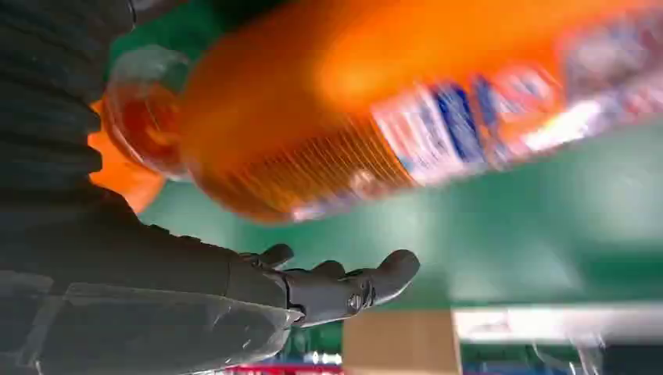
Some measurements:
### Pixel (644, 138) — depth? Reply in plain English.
17.3 cm.

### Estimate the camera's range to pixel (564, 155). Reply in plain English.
I'd estimate 19.1 cm.

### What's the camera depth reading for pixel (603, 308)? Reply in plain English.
About 49.7 cm.

